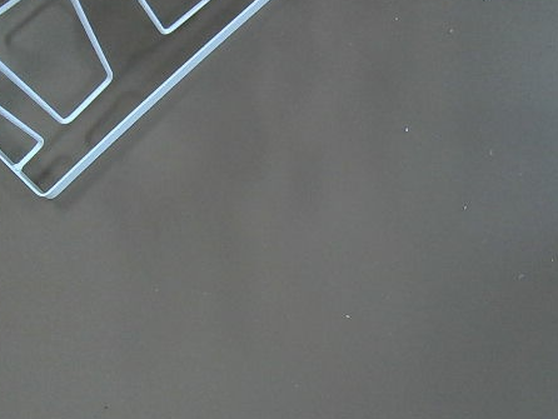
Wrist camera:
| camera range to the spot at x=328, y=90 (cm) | 39.6 |
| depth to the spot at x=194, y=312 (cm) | 37.8 |
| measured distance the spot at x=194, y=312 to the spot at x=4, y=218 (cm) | 13.5 |
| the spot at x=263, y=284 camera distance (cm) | 38.2 |
